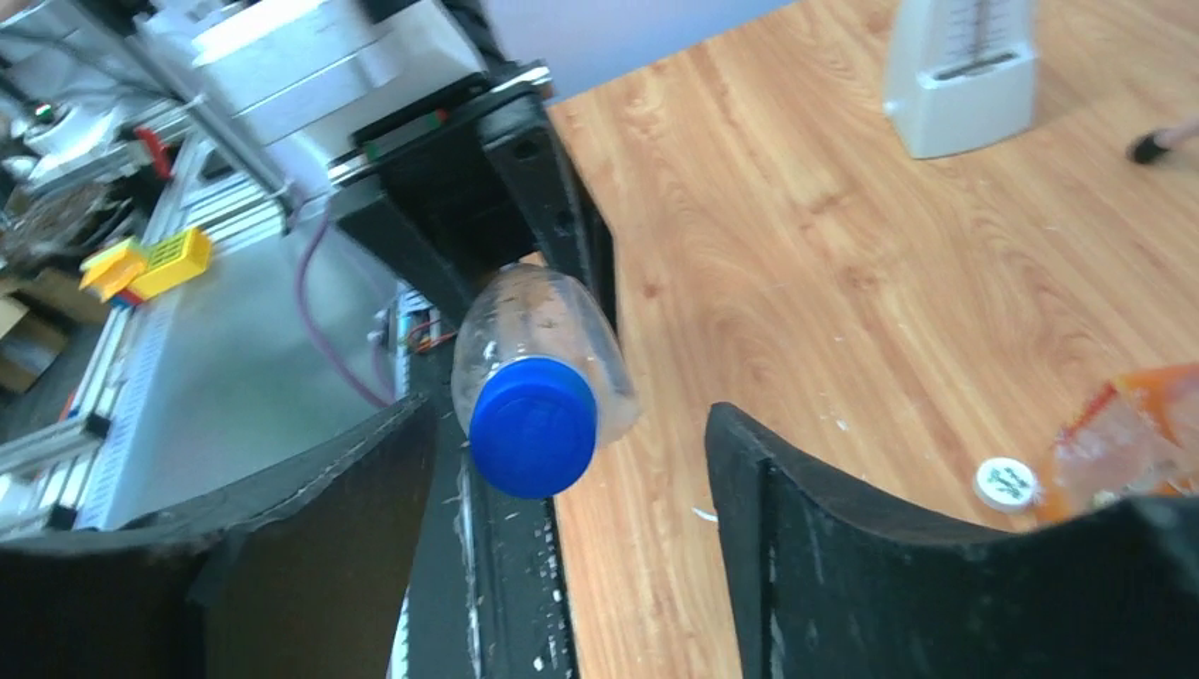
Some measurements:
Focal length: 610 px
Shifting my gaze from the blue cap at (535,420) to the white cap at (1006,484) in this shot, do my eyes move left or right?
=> Right
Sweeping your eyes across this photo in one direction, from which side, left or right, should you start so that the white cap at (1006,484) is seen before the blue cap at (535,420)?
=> Right
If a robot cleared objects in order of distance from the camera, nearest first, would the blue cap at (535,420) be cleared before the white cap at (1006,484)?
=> Yes
